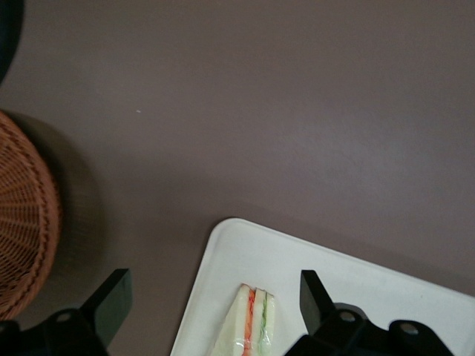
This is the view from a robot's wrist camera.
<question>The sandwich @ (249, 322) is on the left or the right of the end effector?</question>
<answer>right</answer>
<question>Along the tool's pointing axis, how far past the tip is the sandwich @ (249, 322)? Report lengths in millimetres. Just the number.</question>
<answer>168</answer>
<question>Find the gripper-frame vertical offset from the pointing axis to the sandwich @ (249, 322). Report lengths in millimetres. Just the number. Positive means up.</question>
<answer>-152</answer>
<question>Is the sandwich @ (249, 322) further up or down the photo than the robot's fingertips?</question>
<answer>down</answer>
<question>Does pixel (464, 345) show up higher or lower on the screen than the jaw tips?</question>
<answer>lower</answer>
